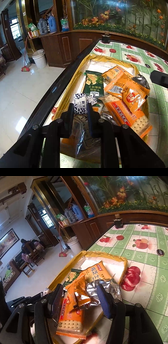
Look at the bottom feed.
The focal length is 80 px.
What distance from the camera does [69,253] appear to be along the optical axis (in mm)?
2299

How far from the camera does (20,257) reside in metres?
3.397

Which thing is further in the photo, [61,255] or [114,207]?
[61,255]

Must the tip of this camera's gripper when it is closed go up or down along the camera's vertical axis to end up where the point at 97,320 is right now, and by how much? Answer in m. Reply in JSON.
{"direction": "down", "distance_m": 0.074}

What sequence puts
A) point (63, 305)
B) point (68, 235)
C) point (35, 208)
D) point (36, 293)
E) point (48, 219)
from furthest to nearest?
point (48, 219) → point (35, 208) → point (68, 235) → point (36, 293) → point (63, 305)

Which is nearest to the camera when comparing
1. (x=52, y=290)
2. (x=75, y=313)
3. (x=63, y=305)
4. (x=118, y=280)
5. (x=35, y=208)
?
(x=75, y=313)

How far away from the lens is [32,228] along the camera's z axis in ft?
12.337

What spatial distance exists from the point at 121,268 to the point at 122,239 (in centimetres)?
18.8

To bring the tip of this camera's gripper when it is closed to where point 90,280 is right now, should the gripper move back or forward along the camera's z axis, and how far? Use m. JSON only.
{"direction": "forward", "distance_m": 0.074}

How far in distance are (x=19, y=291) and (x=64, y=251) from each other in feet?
7.159

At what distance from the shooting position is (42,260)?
2898 millimetres

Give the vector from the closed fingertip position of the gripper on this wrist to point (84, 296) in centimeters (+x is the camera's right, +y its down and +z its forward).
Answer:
(0.8, 2.1, 0.6)

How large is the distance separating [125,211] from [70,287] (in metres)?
1.197

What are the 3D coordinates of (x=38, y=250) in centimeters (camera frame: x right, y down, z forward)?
(-182.4, -40.2, 285.5)

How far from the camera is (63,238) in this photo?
7.510 ft

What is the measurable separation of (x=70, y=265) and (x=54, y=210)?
1989 mm

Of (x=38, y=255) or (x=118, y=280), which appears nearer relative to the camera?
(x=118, y=280)

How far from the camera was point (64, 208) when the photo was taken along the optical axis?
178.3 centimetres

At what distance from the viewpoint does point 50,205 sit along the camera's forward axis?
1.537 metres

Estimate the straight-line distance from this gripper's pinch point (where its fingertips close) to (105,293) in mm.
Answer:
51

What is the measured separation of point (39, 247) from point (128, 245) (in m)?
3.254

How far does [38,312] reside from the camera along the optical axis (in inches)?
2.02

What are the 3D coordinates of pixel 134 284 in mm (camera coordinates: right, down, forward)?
(135, 62, 175)

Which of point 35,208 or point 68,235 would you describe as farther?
point 35,208

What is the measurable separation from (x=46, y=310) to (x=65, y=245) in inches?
100.56

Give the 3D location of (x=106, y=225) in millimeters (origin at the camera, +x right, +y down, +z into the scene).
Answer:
(398, -603, 1246)

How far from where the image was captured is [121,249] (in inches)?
11.76
